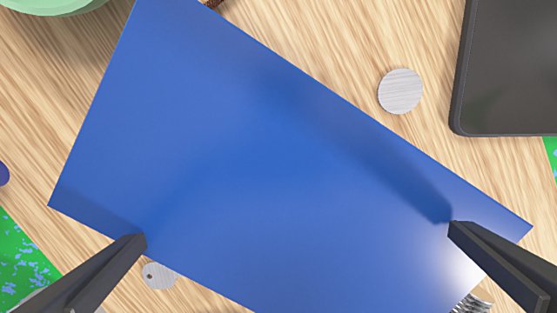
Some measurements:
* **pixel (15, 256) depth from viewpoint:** 17.1 centimeters
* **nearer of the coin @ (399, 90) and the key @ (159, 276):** the coin
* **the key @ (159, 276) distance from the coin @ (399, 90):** 19.4 centimeters
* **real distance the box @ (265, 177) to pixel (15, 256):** 20.7 centimeters
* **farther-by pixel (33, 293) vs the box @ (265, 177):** 8.8 centimeters
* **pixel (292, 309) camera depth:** 9.7 centimeters
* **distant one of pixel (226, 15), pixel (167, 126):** pixel (226, 15)
